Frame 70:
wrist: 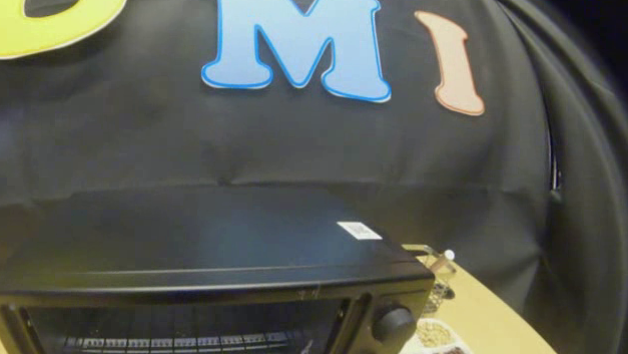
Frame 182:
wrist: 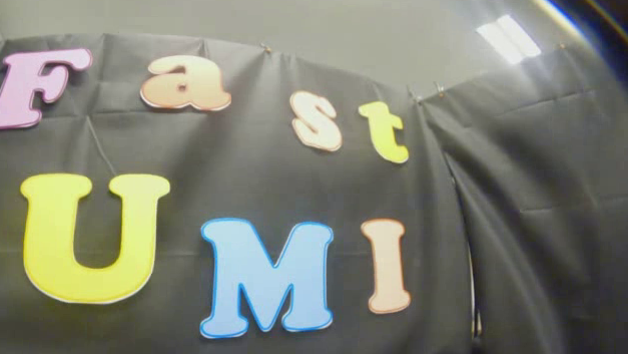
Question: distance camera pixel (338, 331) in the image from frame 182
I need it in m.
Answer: 0.789 m, roughly.

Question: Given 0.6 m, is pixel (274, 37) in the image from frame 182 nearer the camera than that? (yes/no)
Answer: no

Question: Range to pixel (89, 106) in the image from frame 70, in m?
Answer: It's about 0.395 m away.

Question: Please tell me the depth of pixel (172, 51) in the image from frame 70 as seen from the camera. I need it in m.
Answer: Roughly 0.443 m.

